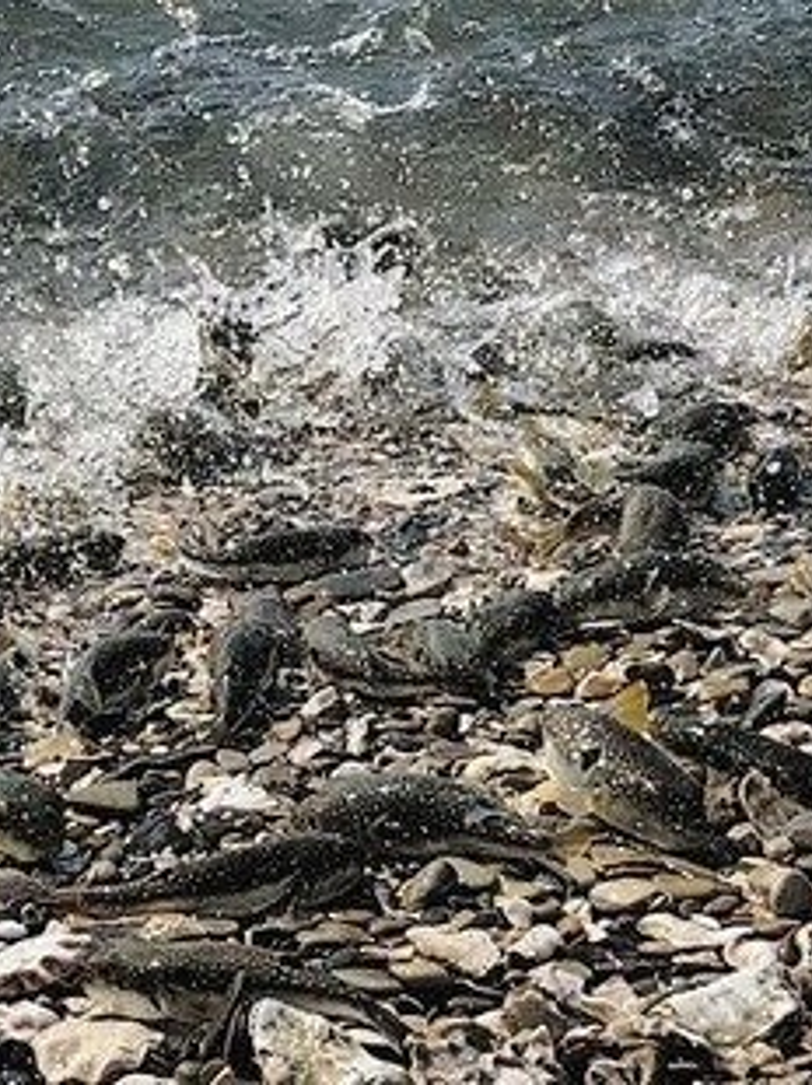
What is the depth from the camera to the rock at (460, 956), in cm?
532.0
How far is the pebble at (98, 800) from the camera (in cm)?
639.3
